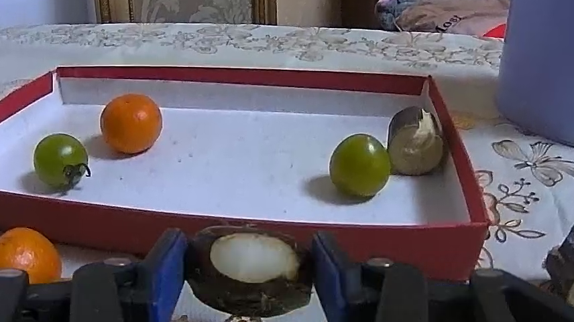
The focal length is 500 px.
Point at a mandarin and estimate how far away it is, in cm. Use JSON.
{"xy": [130, 121], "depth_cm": 32.1}
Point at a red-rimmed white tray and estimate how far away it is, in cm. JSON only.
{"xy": [242, 151], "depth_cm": 33.0}
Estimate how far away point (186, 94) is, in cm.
39.4
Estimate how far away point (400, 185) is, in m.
0.28
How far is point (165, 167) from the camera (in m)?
0.32
